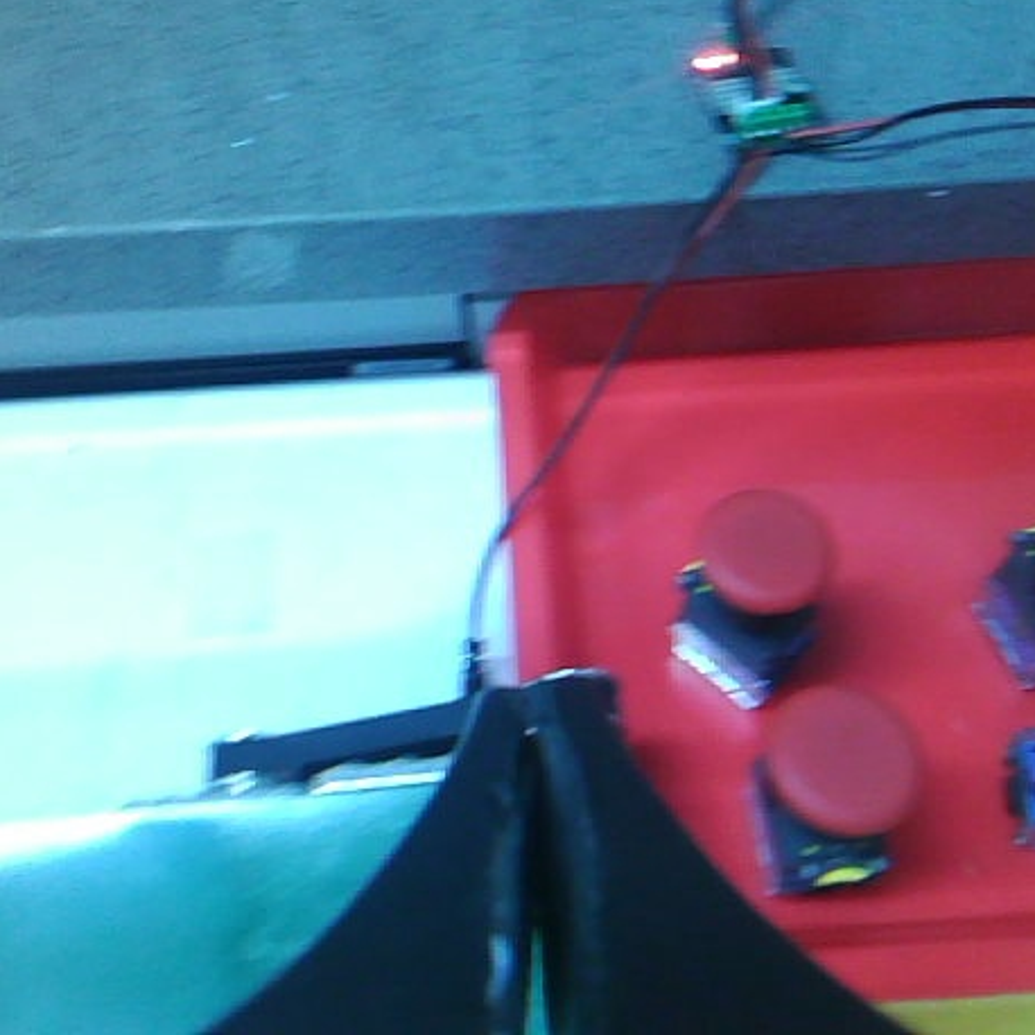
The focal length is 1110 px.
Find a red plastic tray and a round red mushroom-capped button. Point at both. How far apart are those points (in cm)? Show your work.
Red plastic tray: pixel (932, 446), depth ≈ 41.7 cm
Round red mushroom-capped button: pixel (841, 758), depth ≈ 27.8 cm
Difference across the image ≈ 10.8 cm
Depth difference = 41.7 − 27.8 = 13.9 cm
Total distance = √(difference across the image² + depth difference²) = √(10.8² + 13.9²) = 17.6 cm
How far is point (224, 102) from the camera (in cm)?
39.5
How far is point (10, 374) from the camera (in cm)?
44.5
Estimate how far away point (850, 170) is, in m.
0.367
